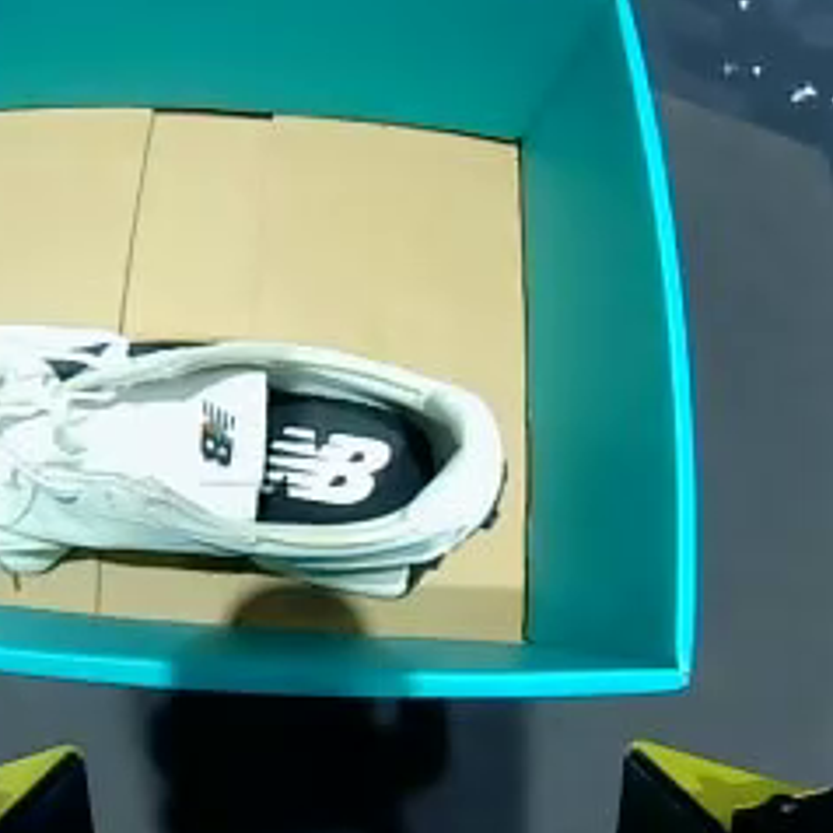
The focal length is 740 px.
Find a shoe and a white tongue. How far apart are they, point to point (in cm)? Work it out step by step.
Shoe: pixel (8, 449), depth ≈ 24.4 cm
White tongue: pixel (194, 432), depth ≈ 25.4 cm
Offset across the image ≈ 6.7 cm
Depth offset = 25.4 − 24.4 = 1.0 cm
Distance = √(offset across the image² + depth offset²) = √(6.7² + 1.0²) = 6.8 cm
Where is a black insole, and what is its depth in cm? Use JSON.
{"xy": [344, 460], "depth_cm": 30.5}
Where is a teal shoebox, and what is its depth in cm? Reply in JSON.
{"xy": [85, 12], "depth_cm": 28.2}
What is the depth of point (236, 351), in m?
0.256
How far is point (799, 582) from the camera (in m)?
0.403
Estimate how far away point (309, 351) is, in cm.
26.7
